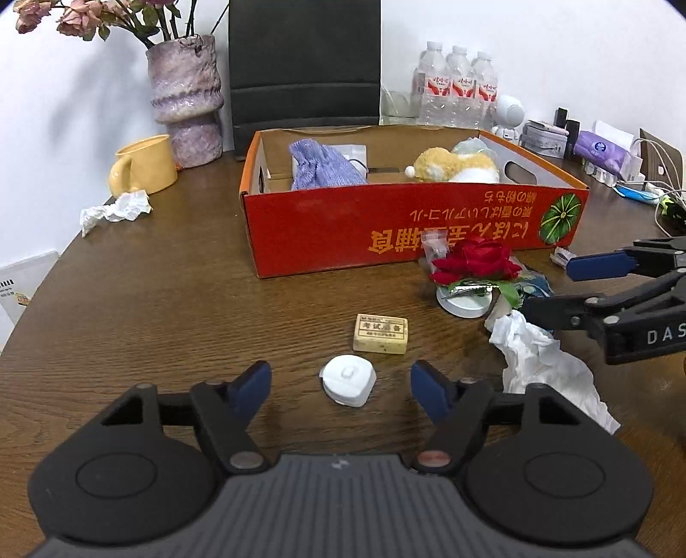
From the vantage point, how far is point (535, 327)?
0.155 metres

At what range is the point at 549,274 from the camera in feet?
0.822

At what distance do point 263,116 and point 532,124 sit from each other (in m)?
0.658

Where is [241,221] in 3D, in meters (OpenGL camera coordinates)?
(-0.107, 0.071, -0.327)

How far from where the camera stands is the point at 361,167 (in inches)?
13.73

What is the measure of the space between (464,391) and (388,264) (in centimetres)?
17.3

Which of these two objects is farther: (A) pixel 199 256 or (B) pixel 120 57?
(B) pixel 120 57

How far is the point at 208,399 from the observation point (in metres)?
0.084

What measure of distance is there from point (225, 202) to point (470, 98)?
55.5 cm

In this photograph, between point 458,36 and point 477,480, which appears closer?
point 477,480

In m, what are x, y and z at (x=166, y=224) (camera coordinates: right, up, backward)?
(-0.206, 0.075, -0.332)

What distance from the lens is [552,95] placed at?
61.5 centimetres

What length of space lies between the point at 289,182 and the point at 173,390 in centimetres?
31.6

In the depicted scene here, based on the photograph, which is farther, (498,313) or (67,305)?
(67,305)

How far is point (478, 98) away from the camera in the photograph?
0.568m

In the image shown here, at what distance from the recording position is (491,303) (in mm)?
213

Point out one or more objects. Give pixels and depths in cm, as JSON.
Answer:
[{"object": "black paper bag", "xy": [305, 64], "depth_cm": 43.4}, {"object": "crumpled tissue", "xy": [540, 360], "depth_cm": 13.7}, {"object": "yellow eraser", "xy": [380, 332], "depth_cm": 18.7}, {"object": "small white round case", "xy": [347, 379], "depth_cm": 16.3}, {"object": "yellow mug", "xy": [143, 165], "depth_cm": 38.5}, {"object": "red cardboard box", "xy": [385, 227], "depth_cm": 23.4}]

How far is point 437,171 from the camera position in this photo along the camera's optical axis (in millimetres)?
338
